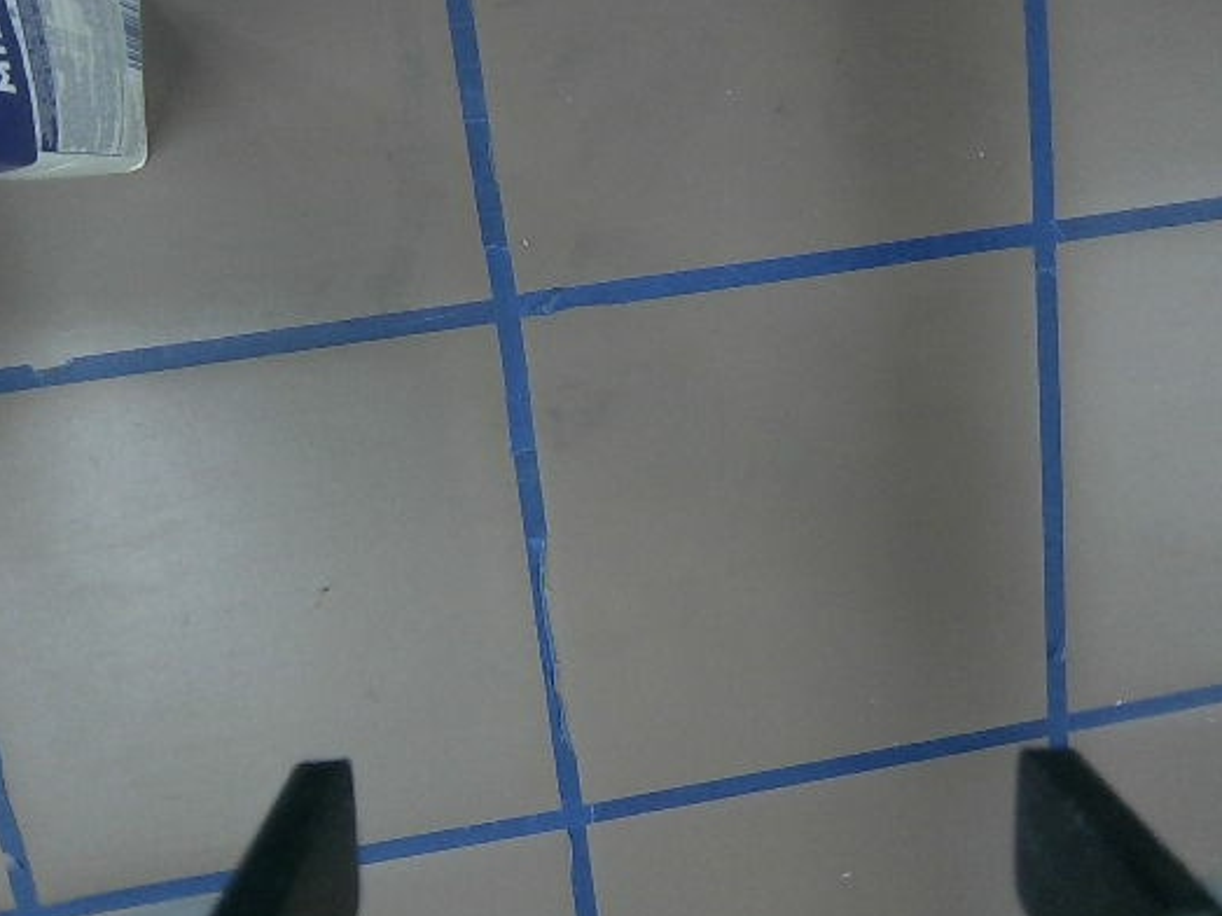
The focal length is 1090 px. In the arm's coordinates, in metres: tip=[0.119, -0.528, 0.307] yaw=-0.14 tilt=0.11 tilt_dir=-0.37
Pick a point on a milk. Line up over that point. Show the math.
Milk: pixel (3, 52)
Spot straight below the gripper: (547, 424)
Offset right in the picture ~ -0.155 m
Offset up in the picture ~ 0.134 m
Picture right, in the arm's axes = (cos(yaw), sin(yaw)) = (cos(-0.14), sin(-0.14)) = (0.990, -0.140)
Picture up, in the arm's axes = (-sin(yaw), cos(yaw)) = (0.140, 0.990)
Move = offset right * picture right + offset up * picture up = -0.155 * (0.990, -0.140) + 0.134 * (0.140, 0.990) = (-0.135, 0.154) m
Target = tip + move = (0.119, -0.528) + (-0.135, 0.154) = (-0.016, -0.374) m
Distance to move = sqrt((-0.135)**2 + 0.154**2) = 0.205 m
Already lined up (within 0.02 m)? 0.205 >= 0.02, so no
